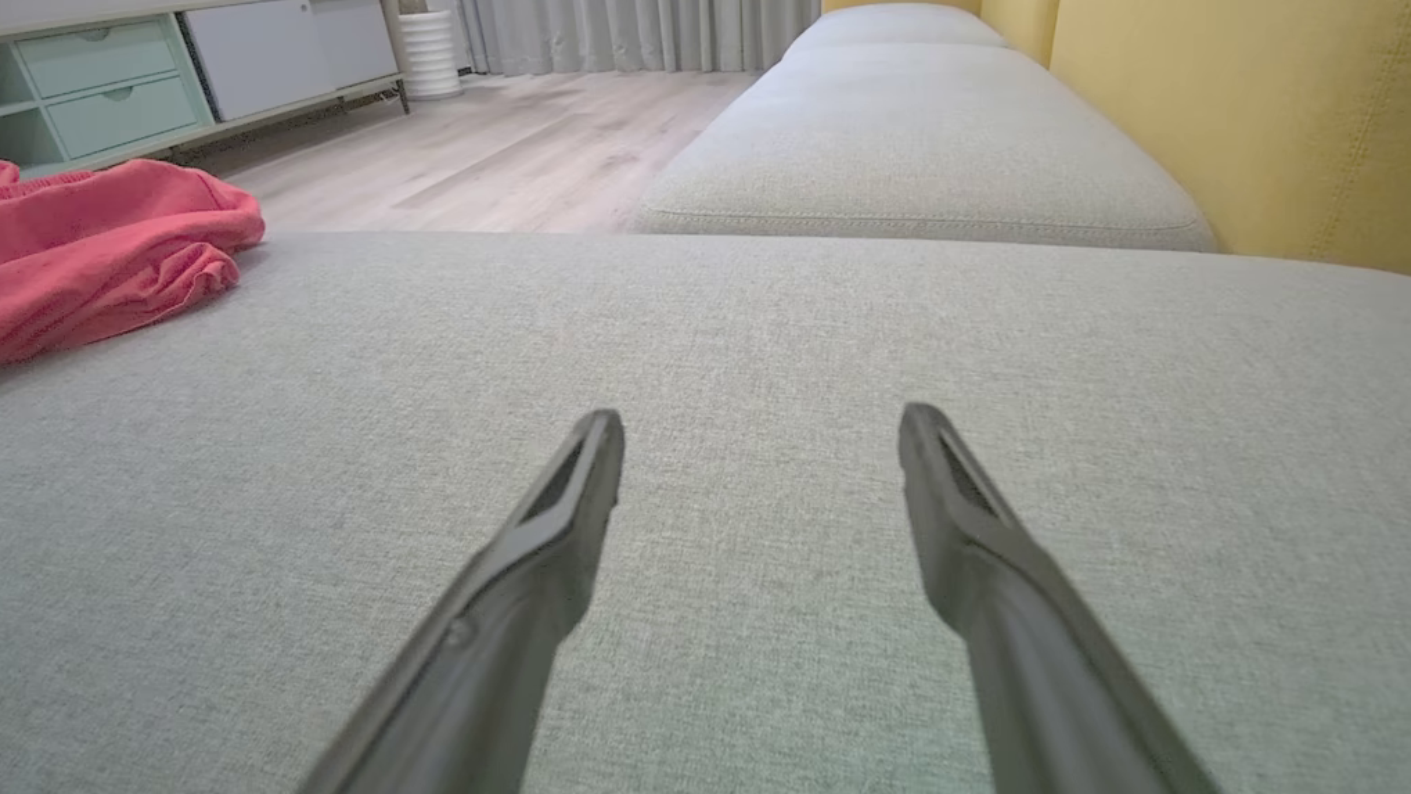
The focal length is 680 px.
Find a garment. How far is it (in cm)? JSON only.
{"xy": [43, 258], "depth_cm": 33.5}
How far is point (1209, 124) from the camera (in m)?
0.682
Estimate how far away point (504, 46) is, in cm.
374.1
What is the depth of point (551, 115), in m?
2.766
